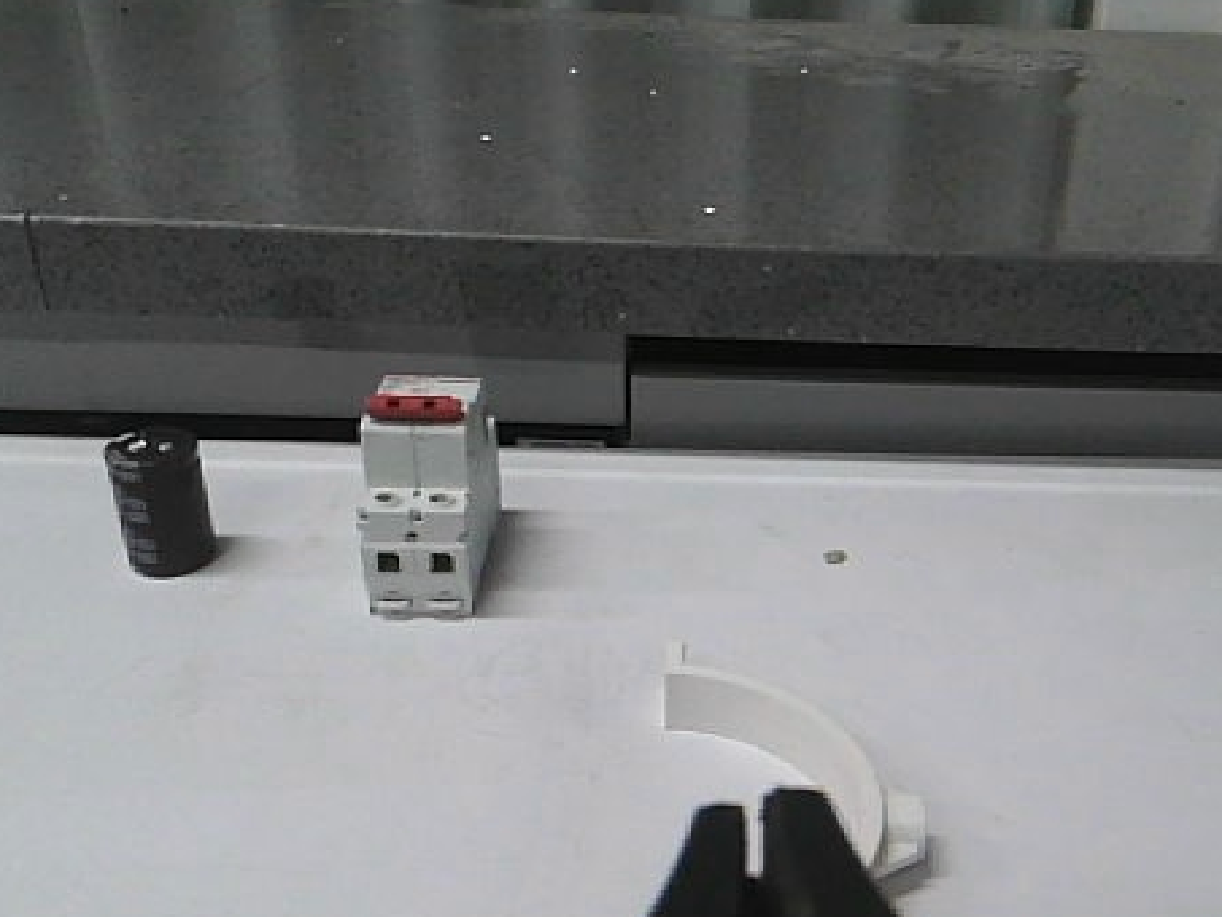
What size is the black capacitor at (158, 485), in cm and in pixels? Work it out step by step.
Actual span ≈ 5.3 cm
Edges: (145, 427), (178, 575)
Span in the image = √((178 − 145)² + (575 − 427)²) = 152 px
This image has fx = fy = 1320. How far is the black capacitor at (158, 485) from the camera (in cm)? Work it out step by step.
Distance = focal length × actual span / span in the image = 1320 × 5.3 / 152 = 46.0 cm
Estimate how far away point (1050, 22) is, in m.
1.080
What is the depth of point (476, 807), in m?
0.379
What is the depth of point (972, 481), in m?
0.569
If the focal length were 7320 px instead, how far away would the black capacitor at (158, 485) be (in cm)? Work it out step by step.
Distance = focal length × actual span / span in the image = 7320 × 5.3 / 152 = 255.2 cm
